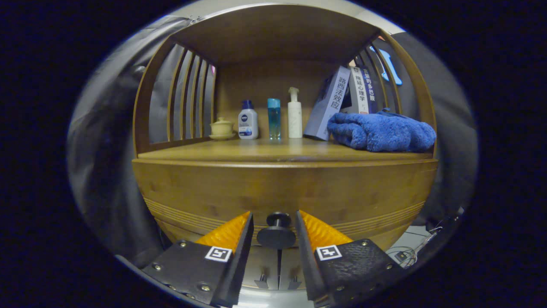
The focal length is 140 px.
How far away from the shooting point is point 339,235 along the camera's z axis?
0.082 metres

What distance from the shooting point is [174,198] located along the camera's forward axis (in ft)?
0.504

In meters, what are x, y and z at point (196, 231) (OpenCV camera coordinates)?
(-0.118, 0.132, 0.159)

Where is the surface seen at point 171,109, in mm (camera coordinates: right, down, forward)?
(-248, -129, 258)

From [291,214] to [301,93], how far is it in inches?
18.23

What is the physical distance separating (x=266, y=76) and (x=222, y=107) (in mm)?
214

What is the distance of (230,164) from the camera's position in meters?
0.139

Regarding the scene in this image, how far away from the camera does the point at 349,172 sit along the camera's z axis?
0.126m

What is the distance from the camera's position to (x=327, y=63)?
42.4 centimetres

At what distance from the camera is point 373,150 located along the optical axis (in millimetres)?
142

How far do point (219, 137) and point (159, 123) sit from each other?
1.159 feet

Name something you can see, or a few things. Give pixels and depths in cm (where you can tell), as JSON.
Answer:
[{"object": "blue towel", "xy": [382, 133], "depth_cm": 13.2}, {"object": "countertop", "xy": [273, 150]}, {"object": "Nivea bottle", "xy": [247, 120], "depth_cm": 40.5}, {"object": "black round drawer knob", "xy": [276, 234], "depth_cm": 10.9}]

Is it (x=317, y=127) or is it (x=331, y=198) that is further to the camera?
(x=317, y=127)

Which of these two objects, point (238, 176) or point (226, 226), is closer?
point (226, 226)

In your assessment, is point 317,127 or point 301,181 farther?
point 317,127

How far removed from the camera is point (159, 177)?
15.1cm

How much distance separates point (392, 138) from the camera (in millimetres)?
128

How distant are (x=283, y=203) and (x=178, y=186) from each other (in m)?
0.136
